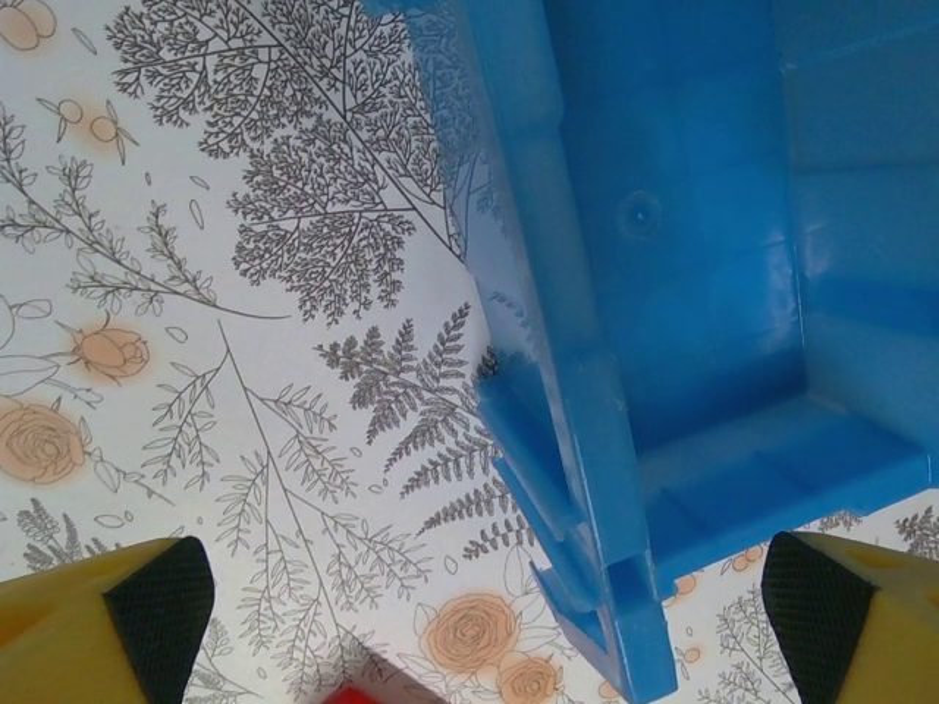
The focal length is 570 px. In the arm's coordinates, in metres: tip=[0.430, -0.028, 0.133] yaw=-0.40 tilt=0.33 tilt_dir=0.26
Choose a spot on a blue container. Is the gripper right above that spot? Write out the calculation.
Blue container: pixel (693, 182)
Going straight down, the gripper lands at: (395, 372)
Gap right in the picture ≈ 0.113 m
Gap up in the picture ≈ 0.065 m
Picture right, in the arm's axes = (cos(yaw), sin(yaw)) = (cos(-0.40), sin(-0.40)) = (0.921, -0.389)
Picture up, in the arm's axes = (-sin(yaw), cos(yaw)) = (0.389, 0.921)
Move = gap right * picture right + gap up * picture up = 0.113 * (0.921, -0.389) + 0.065 * (0.389, 0.921) = (0.129, 0.016) m
Goal = tip + move = (0.430, -0.028) + (0.129, 0.016) = (0.559, -0.012) m
Distance to move = sqrt(0.129^2 + 0.016^2) = 0.130 m
Lined up (within 0.02 m)? 0.130 >= 0.02, so no
